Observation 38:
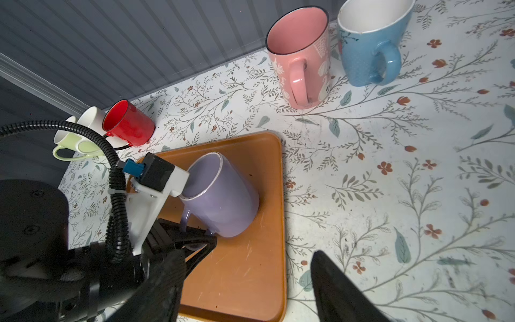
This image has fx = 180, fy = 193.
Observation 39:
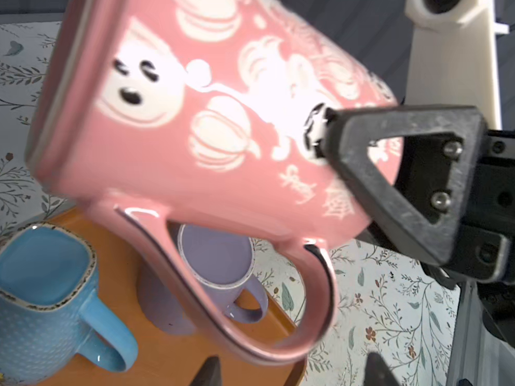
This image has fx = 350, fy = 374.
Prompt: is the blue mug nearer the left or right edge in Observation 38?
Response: Right.

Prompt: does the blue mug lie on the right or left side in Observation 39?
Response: Left.

